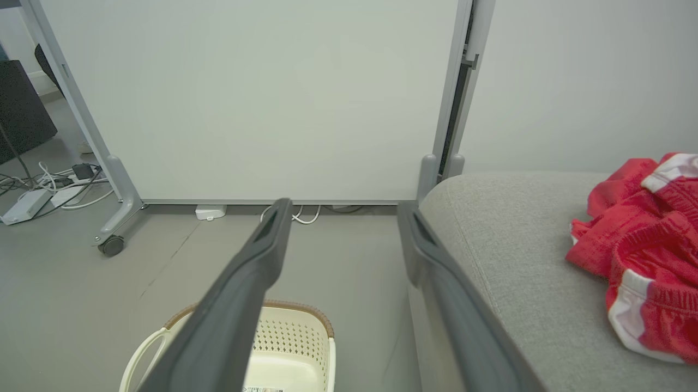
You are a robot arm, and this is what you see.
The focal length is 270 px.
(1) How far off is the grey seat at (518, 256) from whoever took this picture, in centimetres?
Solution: 29.9
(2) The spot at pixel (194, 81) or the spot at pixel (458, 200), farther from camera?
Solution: spot at pixel (194, 81)
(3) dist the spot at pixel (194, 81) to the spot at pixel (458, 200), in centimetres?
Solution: 68.1
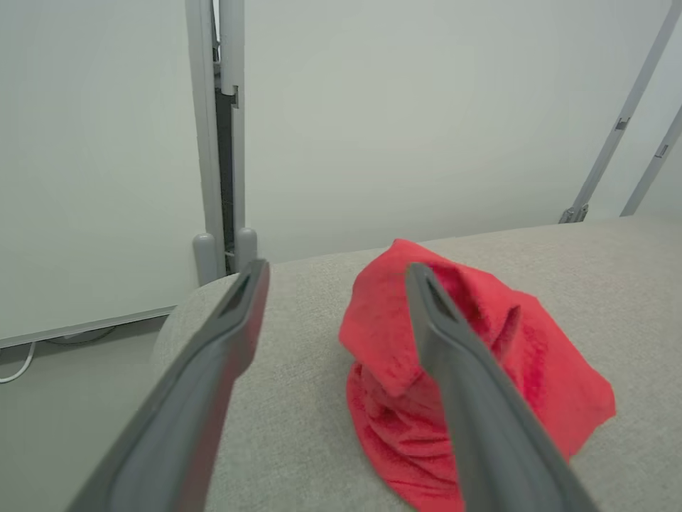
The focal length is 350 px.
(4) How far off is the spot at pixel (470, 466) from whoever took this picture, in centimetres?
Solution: 6.3
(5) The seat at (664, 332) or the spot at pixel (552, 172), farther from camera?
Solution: spot at pixel (552, 172)
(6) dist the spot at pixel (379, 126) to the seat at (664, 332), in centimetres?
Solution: 53.6
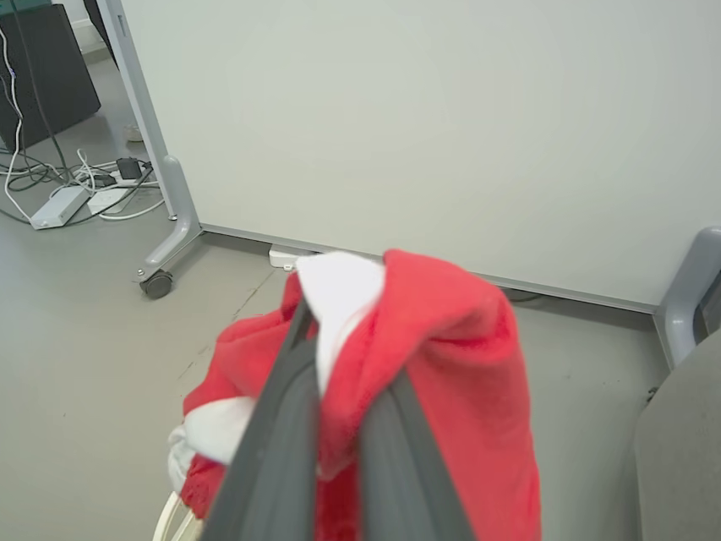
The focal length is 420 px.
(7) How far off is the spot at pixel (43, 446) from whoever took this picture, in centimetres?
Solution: 60.7
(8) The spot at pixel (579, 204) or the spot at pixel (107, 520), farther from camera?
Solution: spot at pixel (579, 204)
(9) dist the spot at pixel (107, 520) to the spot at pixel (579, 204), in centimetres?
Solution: 80.7
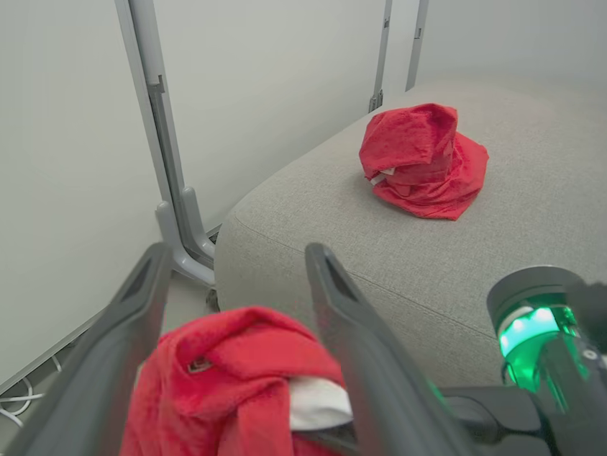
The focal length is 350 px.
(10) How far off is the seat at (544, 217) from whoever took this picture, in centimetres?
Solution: 49.9
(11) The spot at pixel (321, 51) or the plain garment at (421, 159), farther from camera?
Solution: spot at pixel (321, 51)
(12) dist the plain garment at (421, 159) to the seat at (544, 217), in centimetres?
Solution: 18.8
